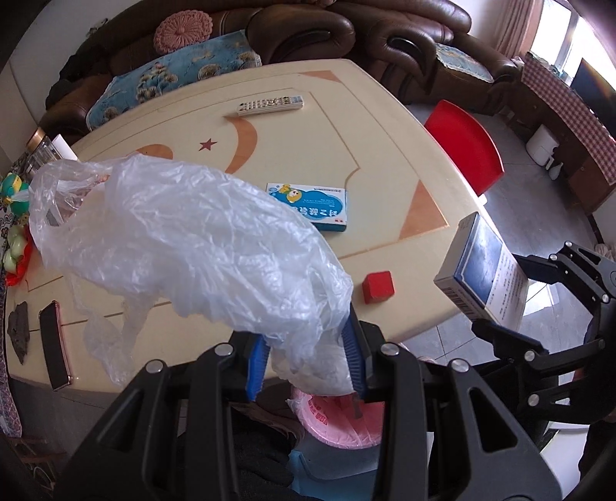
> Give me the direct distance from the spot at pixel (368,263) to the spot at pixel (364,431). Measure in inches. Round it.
15
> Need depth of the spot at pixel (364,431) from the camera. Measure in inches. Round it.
15
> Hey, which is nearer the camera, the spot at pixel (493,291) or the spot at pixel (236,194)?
spot at pixel (236,194)
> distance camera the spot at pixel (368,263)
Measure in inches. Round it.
12
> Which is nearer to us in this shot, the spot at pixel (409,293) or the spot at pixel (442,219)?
spot at pixel (409,293)
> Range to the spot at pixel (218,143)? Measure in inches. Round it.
16
